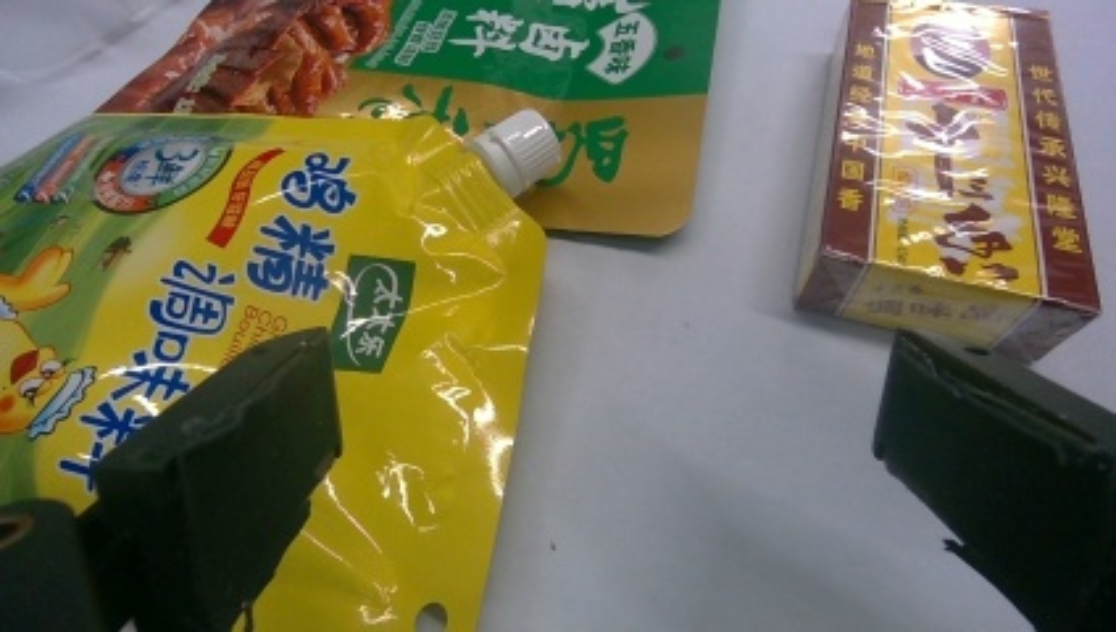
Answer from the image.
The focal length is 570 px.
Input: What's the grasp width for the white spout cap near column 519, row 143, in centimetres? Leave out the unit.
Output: 2.2
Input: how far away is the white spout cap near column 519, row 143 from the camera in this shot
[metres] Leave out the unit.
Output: 0.166
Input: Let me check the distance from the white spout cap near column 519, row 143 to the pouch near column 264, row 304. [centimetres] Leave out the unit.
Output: 8.3
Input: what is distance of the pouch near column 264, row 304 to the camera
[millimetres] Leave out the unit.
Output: 149
